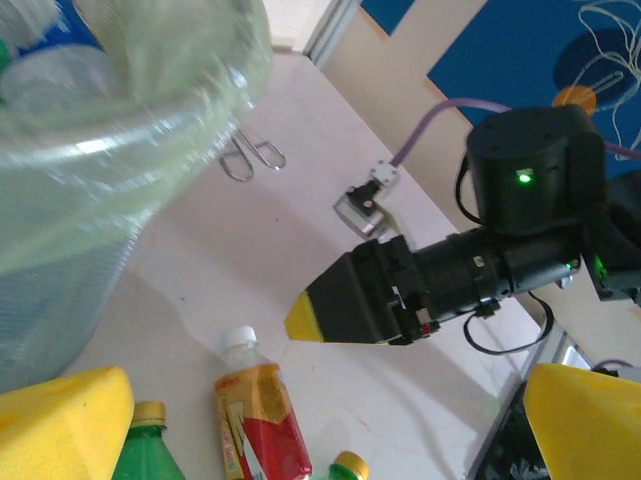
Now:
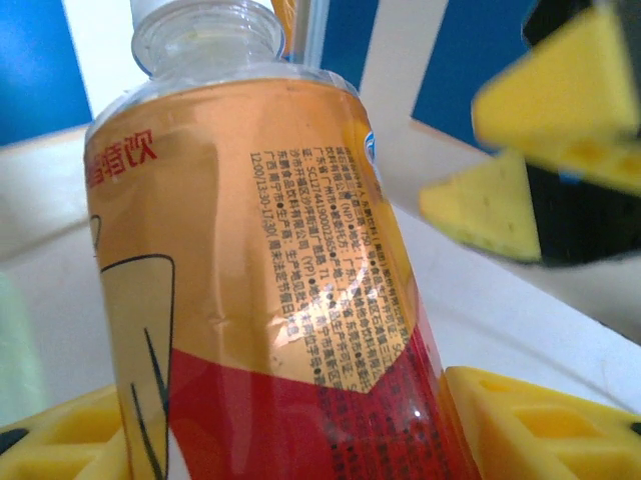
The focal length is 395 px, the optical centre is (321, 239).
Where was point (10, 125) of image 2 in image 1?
out of view
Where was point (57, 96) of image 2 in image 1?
out of view
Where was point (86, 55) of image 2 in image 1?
out of view
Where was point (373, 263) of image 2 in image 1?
out of view
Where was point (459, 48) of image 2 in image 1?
[491, 30]
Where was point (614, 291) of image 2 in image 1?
hidden
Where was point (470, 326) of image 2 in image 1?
hidden
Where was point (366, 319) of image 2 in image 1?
out of view
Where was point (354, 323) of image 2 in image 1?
out of view
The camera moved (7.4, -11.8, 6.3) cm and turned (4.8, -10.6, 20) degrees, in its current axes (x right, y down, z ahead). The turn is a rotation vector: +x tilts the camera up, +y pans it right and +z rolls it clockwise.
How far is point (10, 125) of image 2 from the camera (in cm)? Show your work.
Match in image 1: out of view, so can't triangulate
Depth ≈ 44.2 cm
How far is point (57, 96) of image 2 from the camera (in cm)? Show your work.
Match in image 1: out of view, so can't triangulate
Depth ≈ 46.4 cm
